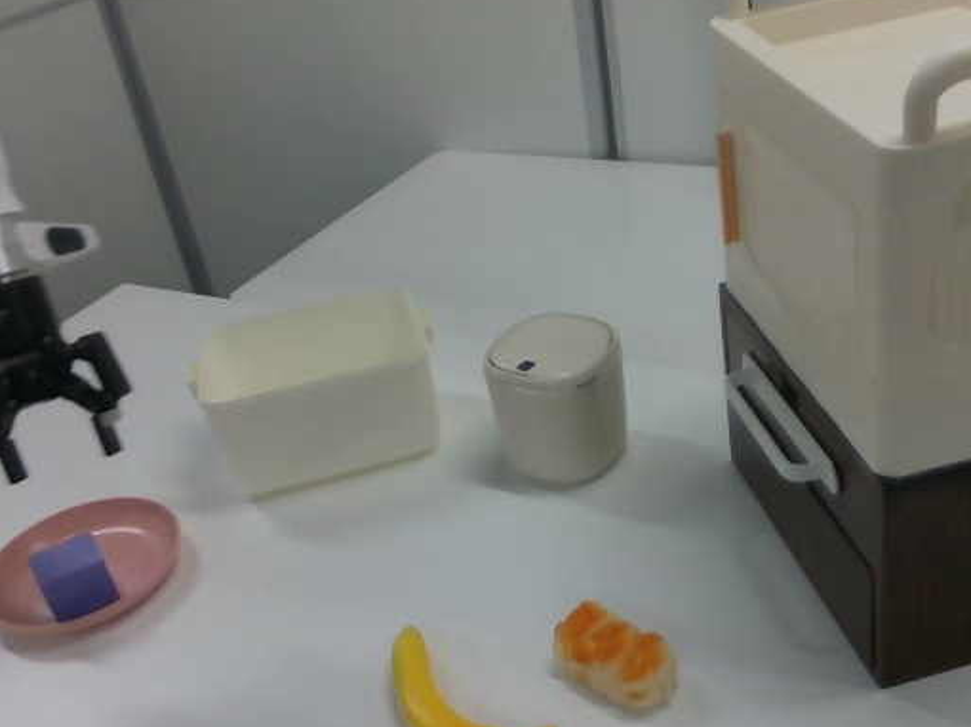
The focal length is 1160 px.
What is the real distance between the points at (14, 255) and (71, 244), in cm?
5.1
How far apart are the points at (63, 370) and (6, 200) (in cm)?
14.7
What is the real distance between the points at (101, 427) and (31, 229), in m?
0.17
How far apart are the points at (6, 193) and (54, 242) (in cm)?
5.3
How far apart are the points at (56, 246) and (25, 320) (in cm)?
7.0
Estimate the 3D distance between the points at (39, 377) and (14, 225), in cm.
12.8
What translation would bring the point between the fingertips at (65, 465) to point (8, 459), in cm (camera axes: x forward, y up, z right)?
-0.8, 0.5, -4.6
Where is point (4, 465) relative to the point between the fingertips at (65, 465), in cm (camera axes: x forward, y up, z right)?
-0.8, 0.0, -4.9
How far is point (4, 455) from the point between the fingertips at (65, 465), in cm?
5.0
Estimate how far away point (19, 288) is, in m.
0.96
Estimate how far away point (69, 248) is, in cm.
99.1
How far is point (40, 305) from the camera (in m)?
0.98
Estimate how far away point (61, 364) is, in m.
0.98
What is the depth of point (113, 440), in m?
1.00
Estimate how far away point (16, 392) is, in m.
0.99
